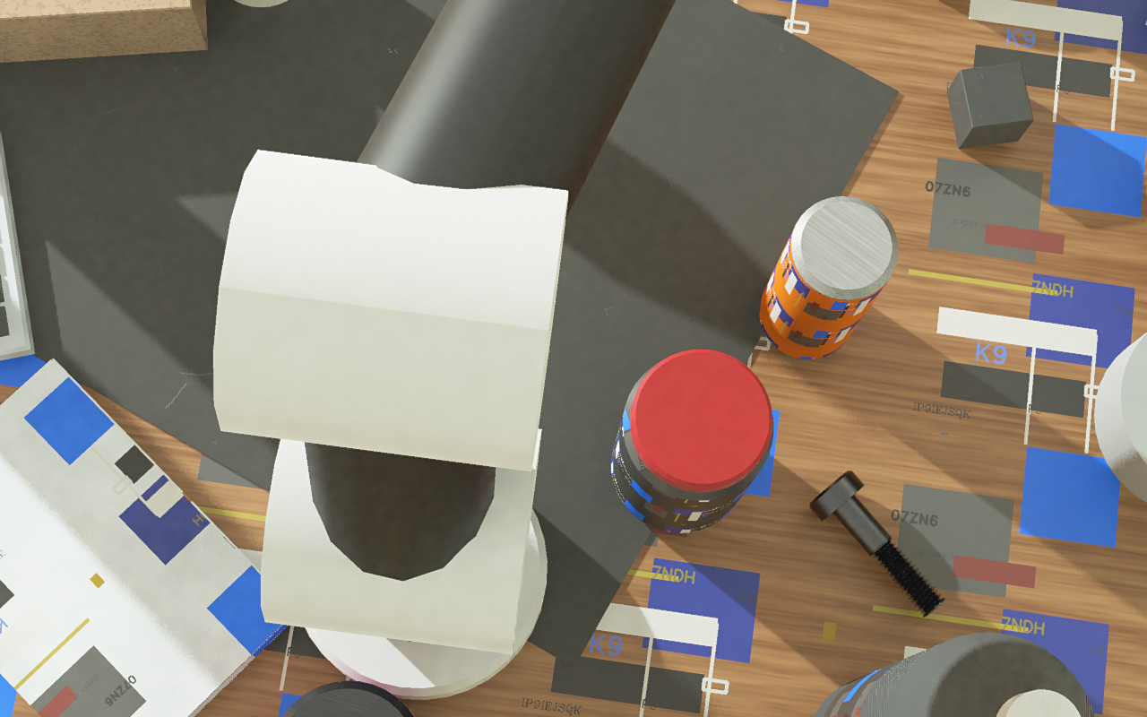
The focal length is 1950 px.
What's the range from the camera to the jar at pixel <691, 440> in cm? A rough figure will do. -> I'd estimate 93 centimeters.
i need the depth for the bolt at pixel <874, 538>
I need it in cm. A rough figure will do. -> 104 centimeters.
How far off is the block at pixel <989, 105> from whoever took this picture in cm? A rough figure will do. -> It's about 108 centimeters away.
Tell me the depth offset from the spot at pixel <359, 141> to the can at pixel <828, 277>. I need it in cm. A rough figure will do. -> Approximately -15 centimeters.
